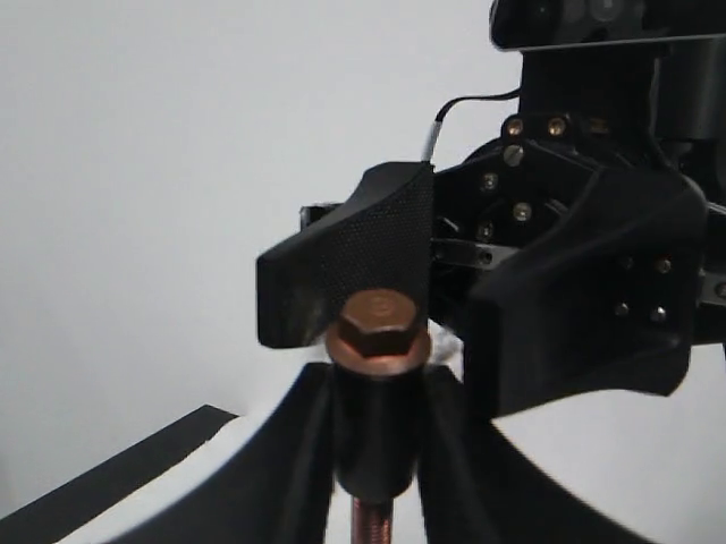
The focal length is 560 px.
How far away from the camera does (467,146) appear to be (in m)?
0.63

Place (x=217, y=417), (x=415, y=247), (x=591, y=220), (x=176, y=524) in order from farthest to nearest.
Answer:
1. (x=217, y=417)
2. (x=415, y=247)
3. (x=591, y=220)
4. (x=176, y=524)

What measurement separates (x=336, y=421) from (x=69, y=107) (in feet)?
2.82

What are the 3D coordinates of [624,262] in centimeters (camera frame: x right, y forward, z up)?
(5.3, 11.5, -0.3)

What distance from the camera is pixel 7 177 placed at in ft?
2.94

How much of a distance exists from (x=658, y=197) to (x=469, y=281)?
0.222ft

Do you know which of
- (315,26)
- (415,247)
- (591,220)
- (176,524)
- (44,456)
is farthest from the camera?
(44,456)

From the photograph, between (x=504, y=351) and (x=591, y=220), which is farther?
(x=591, y=220)

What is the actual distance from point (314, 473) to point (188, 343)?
32.07 inches

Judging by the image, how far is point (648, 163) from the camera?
17.0 centimetres

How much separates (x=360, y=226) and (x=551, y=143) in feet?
0.23

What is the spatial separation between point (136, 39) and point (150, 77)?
51 mm

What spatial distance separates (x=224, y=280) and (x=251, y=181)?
0.15m

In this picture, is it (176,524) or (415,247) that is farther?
(415,247)

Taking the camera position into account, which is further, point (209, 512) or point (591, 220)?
point (591, 220)

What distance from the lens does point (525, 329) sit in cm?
9.5

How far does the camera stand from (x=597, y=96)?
6.91 inches

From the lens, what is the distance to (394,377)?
0.318 ft

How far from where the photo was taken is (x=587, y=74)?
0.577 feet

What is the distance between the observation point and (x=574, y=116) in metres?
0.16

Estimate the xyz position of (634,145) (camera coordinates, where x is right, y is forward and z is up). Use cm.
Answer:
(8.2, 17.1, 3.1)

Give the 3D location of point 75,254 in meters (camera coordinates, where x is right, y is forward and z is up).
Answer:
(-0.453, 0.887, -0.011)

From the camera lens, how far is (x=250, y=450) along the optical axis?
82 millimetres
